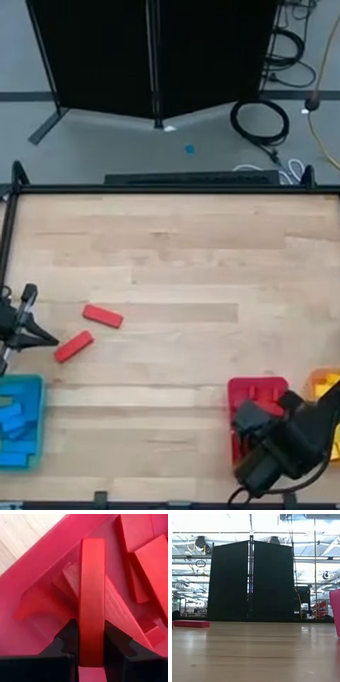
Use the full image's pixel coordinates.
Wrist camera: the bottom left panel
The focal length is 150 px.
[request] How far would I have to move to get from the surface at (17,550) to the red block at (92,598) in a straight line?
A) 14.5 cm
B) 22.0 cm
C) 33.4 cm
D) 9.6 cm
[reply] D
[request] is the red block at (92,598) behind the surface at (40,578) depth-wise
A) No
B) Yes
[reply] A
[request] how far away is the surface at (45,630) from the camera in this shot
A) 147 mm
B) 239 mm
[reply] A
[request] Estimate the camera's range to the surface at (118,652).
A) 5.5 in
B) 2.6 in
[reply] B
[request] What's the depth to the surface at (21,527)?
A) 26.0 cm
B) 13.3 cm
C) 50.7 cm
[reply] B
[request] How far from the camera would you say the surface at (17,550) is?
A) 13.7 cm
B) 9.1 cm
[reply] A
